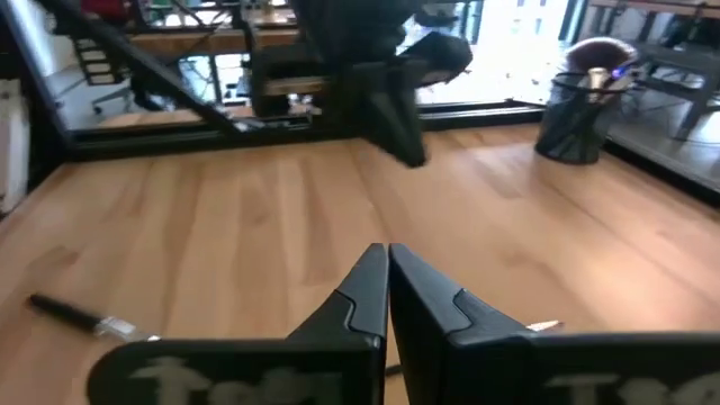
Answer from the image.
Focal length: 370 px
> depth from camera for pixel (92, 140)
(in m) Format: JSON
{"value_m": 0.481}
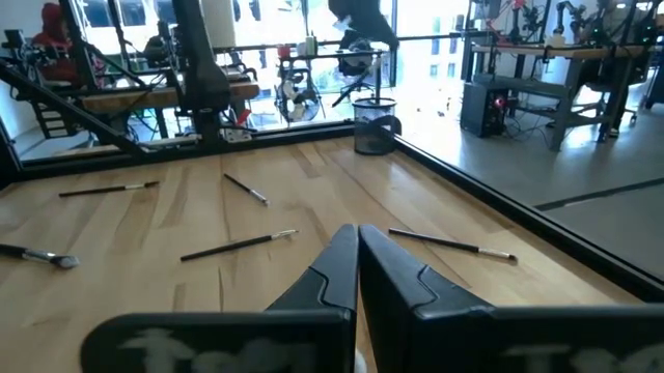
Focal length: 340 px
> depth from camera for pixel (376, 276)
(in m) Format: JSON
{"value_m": 0.080}
